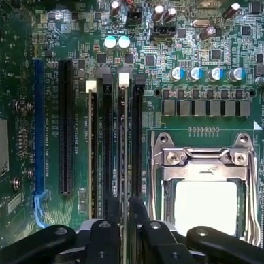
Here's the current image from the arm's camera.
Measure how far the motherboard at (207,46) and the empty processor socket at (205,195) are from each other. Approx. 103 millimetres.
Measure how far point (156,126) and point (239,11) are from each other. Approx. 99 millimetres.
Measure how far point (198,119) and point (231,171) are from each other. Approx. 42 millimetres.
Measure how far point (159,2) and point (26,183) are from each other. Approx. 148 millimetres.
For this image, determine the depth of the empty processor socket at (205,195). Approx. 189 millimetres.
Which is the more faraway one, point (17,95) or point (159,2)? Point (159,2).
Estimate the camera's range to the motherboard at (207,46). Approx. 189 millimetres.
